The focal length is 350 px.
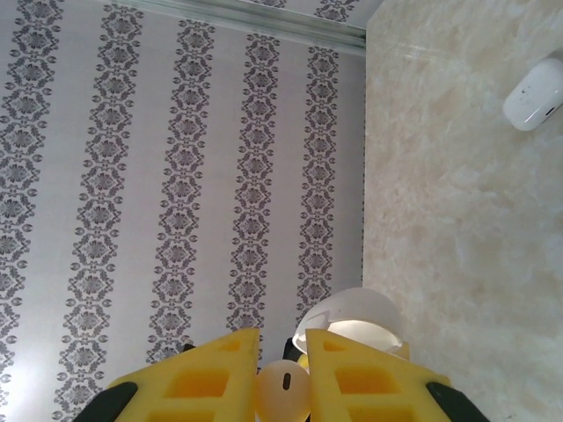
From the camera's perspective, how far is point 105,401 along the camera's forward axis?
0.191ft

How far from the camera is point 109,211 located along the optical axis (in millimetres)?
607

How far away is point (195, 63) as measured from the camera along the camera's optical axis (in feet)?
2.216

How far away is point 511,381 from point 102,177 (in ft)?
2.129

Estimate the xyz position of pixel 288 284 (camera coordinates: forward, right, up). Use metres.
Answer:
(0.676, 0.014, -0.136)

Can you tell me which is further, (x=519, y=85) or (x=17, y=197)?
(x=17, y=197)

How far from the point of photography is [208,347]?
0.078 meters

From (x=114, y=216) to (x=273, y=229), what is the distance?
0.945 feet

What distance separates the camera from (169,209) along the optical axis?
634 millimetres

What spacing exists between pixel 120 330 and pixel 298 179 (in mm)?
428

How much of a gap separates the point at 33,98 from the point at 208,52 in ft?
1.061

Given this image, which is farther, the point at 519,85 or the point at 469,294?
the point at 469,294

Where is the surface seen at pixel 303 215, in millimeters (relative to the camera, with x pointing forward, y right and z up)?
(698, 45, -2)

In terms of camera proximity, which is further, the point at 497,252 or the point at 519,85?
the point at 497,252

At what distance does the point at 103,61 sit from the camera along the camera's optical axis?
2.070ft

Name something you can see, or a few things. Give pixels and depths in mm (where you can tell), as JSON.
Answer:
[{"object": "beige table", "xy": [457, 220], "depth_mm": 416}, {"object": "open lid", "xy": [350, 316]}, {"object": "held earbud", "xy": [282, 393], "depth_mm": 89}]

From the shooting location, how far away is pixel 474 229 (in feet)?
1.278

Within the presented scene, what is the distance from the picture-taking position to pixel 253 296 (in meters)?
0.656
